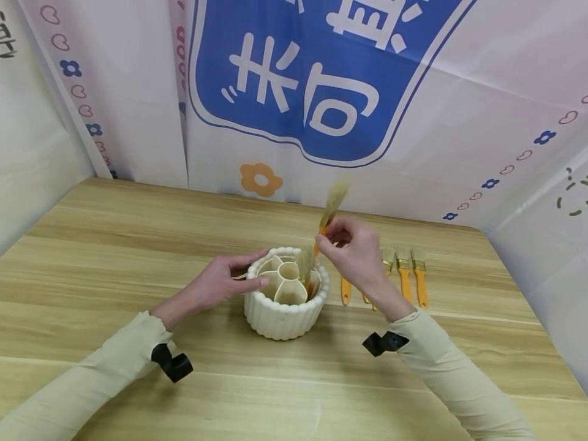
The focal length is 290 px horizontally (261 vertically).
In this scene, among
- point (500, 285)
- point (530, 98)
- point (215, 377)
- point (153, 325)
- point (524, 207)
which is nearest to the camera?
point (153, 325)

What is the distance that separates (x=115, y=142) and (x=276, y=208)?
0.394m

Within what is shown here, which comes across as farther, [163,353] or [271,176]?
[271,176]

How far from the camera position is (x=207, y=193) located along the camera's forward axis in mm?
725

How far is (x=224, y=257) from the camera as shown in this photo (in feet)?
1.374

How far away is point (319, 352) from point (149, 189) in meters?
0.547

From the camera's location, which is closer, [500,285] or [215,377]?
[215,377]

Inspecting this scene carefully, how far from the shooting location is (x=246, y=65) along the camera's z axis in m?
0.519

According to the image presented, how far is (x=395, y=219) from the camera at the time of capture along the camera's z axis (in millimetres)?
743

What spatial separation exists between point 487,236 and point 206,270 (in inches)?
28.22

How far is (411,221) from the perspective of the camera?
747 mm

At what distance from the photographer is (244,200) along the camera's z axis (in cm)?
72.1

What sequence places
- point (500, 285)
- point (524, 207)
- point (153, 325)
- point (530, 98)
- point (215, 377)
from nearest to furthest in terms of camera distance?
point (153, 325) < point (215, 377) < point (530, 98) < point (500, 285) < point (524, 207)

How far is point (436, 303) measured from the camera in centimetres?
56.5

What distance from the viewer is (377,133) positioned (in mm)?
551

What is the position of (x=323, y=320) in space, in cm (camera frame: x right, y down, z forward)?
(5.1, 19.4, 51.1)

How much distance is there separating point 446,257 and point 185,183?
0.640m

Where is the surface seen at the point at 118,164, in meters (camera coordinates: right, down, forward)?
(-0.423, -0.149, 0.723)

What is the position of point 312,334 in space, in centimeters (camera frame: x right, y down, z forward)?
(3.0, 21.0, 48.7)

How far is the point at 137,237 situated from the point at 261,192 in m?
0.285

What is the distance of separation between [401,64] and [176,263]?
0.539 meters

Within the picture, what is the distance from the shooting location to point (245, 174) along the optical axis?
688 millimetres

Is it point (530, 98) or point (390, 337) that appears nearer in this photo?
point (390, 337)
